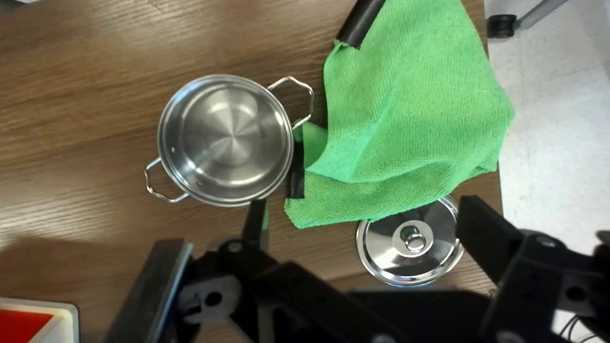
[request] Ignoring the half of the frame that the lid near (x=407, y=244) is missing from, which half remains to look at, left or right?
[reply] right
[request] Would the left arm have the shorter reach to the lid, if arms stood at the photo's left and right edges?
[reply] no
